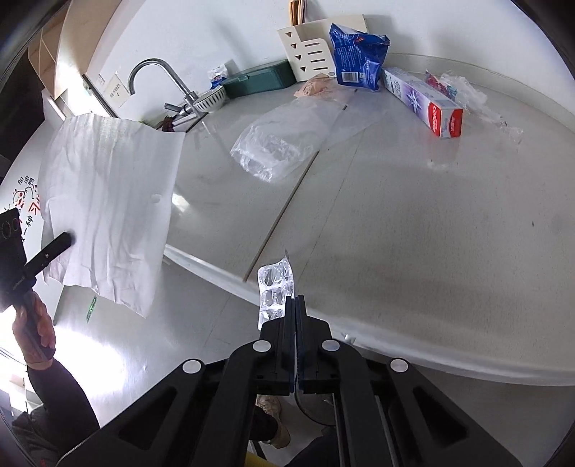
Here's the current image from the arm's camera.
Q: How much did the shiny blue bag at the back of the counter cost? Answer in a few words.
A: Can't tell from the photo.
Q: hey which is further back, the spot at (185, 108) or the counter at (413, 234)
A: the spot at (185, 108)
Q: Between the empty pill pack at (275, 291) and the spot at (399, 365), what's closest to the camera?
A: the spot at (399, 365)
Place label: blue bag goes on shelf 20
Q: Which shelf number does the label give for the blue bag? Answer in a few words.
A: Shelf 20
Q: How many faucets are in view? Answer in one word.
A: One
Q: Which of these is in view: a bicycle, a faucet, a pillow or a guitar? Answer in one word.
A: Faucet
